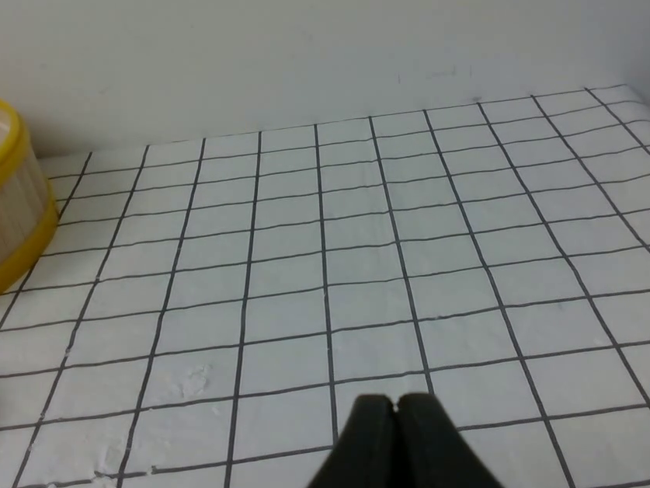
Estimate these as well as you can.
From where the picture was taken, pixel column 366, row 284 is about 40.3 centimetres away.
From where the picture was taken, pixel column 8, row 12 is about 53.6 centimetres away.
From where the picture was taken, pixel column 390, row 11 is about 54.6 centimetres away.
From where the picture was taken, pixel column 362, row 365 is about 34.7 centimetres away.
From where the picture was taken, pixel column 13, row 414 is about 35.7 centimetres away.
